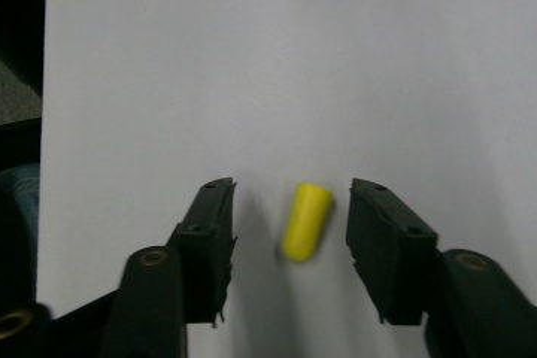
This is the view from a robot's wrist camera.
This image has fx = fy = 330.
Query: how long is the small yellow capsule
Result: approximately 1.0 inches
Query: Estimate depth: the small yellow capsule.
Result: approximately 4.1 inches
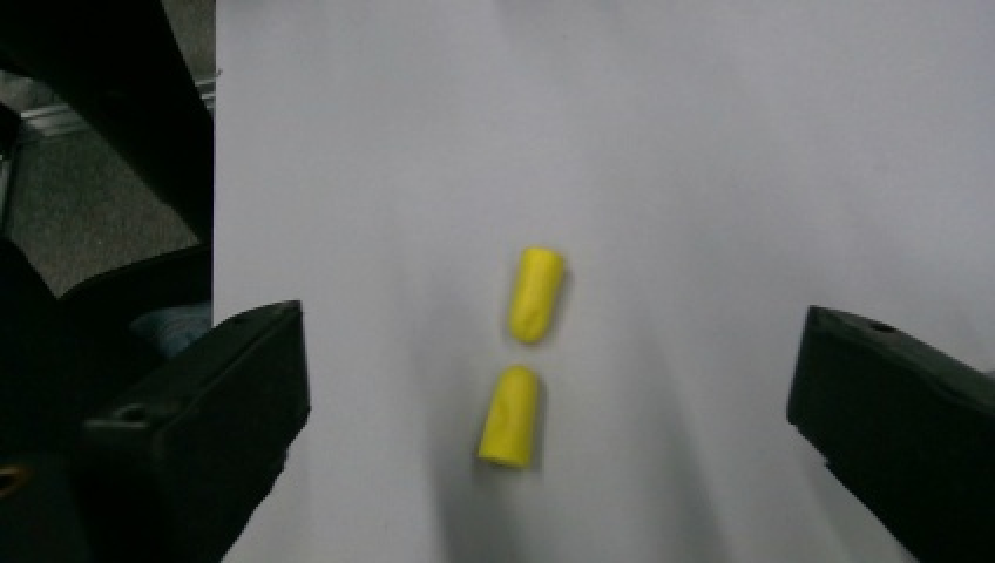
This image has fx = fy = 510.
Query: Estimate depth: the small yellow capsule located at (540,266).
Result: approximately 5.4 inches
